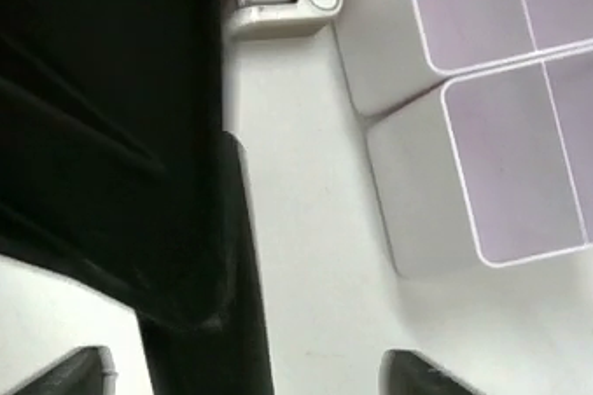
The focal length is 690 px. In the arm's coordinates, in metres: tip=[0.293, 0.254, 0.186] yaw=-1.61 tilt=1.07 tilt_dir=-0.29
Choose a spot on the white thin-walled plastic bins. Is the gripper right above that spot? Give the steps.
White thin-walled plastic bins: at (413, 201)
Spot straight below the gripper: (242, 364)
Gap right in the picture ~ 0.160 m
Gap up in the picture ~ 0.087 m
Picture right, in the arm's axes = (cos(yaw), sin(yaw)) = (cos(-1.61), sin(-1.61)) = (-0.039, -0.999)
Picture up, in the arm's axes = (-sin(yaw), cos(yaw)) = (0.999, -0.039)
Move = gap right * picture right + gap up * picture up = 0.160 * (-0.039, -0.999) + 0.087 * (0.999, -0.039) = (0.081, -0.163) m
New position = tip + move = (0.293, 0.254) + (0.081, -0.163) = (0.374, 0.091) m
Distance to move = sqrt(0.081**2 + (-0.163)**2) = 0.182 m
Lined up (within 0.02 m)? 0.182 >= 0.02, so no
